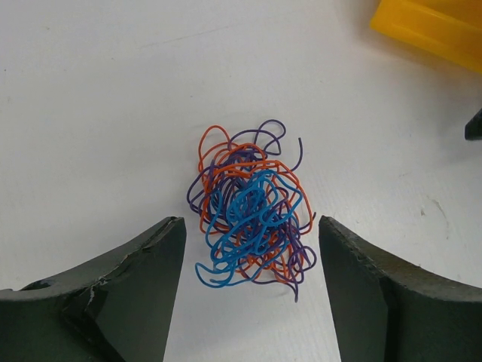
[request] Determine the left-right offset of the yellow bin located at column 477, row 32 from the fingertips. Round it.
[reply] 0.19 m right, more or less.
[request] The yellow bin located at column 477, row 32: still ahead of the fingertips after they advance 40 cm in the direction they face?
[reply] no
